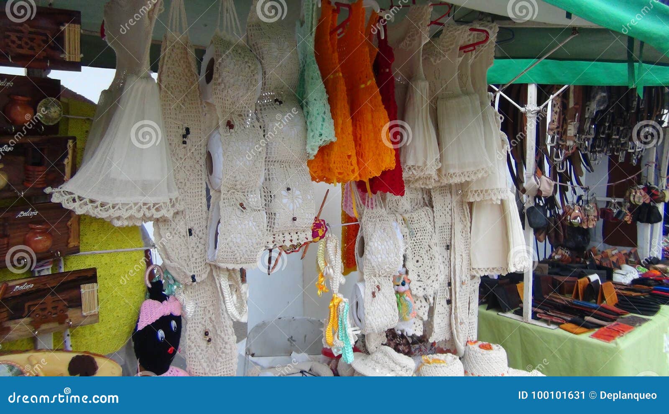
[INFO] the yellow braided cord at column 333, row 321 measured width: 0.03 meters
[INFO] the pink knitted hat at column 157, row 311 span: 0.11 meters
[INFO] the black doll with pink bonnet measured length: 0.26 meters
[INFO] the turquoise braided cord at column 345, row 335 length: 0.17 meters
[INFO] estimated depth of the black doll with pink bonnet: 1.27 meters
